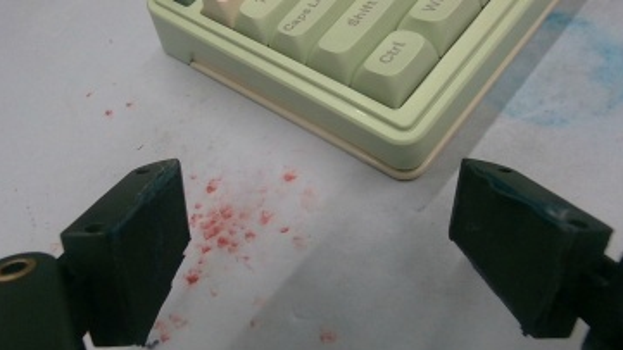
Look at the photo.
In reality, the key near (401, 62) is 0.022m wide.
